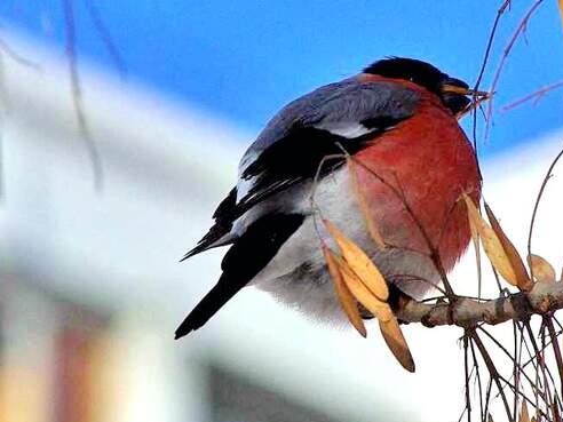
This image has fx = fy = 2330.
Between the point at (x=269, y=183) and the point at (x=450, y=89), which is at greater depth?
the point at (x=450, y=89)

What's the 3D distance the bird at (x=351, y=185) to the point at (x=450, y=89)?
roughly 20.3 centimetres

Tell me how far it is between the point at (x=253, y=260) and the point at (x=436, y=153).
roughly 8.4 centimetres

